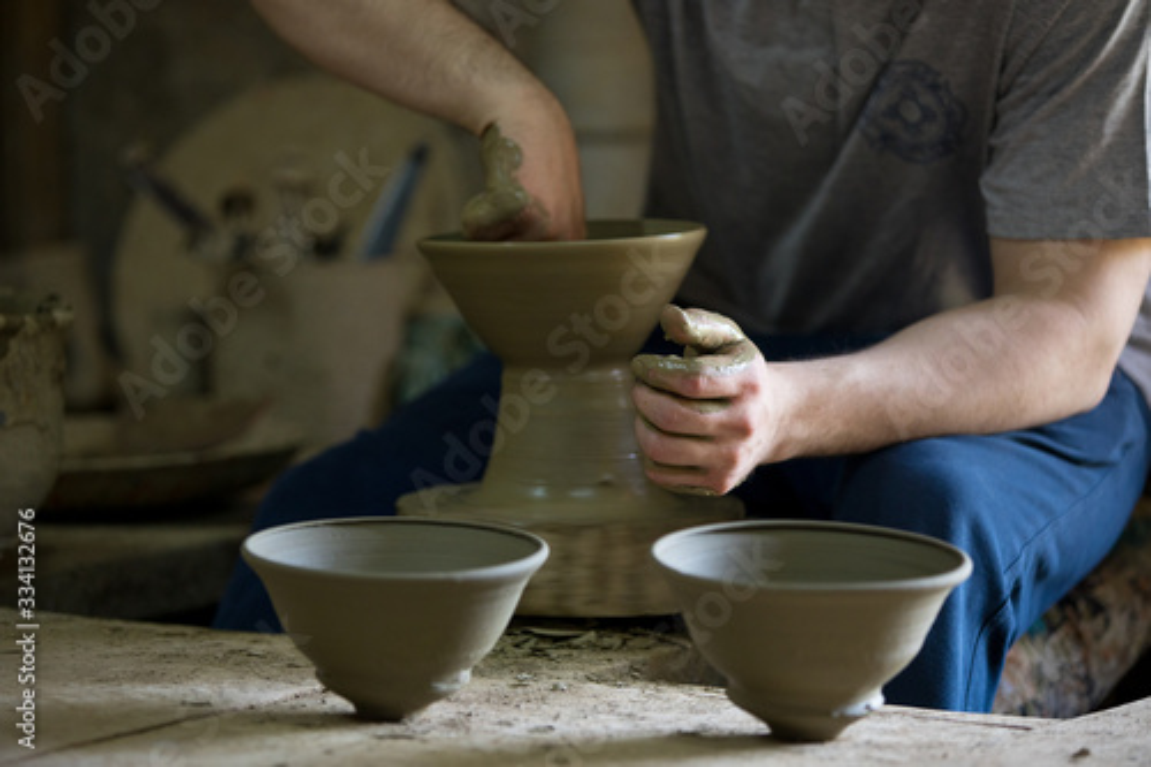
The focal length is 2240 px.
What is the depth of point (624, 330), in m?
1.497
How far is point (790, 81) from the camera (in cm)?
172.2
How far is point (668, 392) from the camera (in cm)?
136.0
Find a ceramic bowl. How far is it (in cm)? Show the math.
Location: (809, 613)
Edges: (682, 609), (935, 616)
Size in pixels = √((935 - 682)² + (616 - 609)²) = 253 px
Actual size ≈ 13.5 cm
Distance from the camera = focal length × actual size / size in pixels = 2240 × 13.5 / 253 = 119.5 cm
